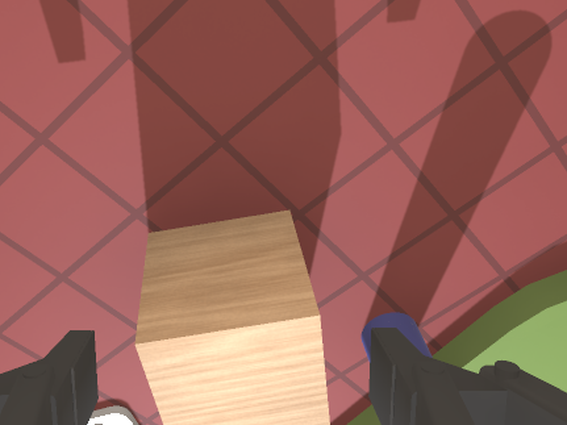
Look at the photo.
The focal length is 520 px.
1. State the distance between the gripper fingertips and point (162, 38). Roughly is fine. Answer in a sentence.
From the end effector fingertips to point (162, 38) it is 3 in.
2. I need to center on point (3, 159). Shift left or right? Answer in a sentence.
From the hand's current position, point (3, 159) is to the left.
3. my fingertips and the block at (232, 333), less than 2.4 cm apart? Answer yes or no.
Yes
